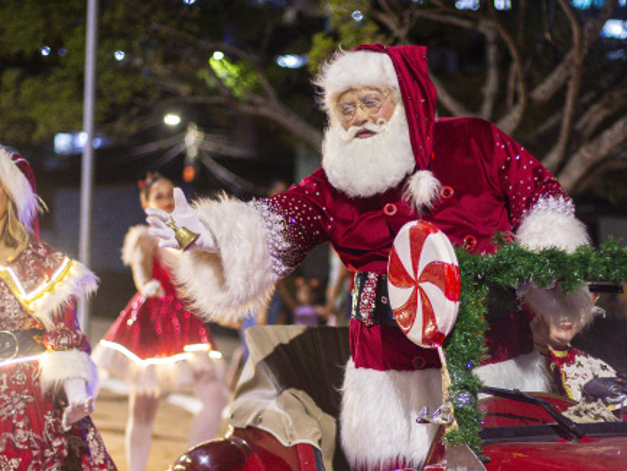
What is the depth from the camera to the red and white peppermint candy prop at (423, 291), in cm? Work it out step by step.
Edges: (423, 220), (423, 348)
True span across the view ~ 37.3 cm
Span in pixels = 348 - 220 = 128 px
Focal length ~ 1070 px
Depth = focal length * true span / span in pixels = 1070 * 37.3 / 128 = 311.8 cm
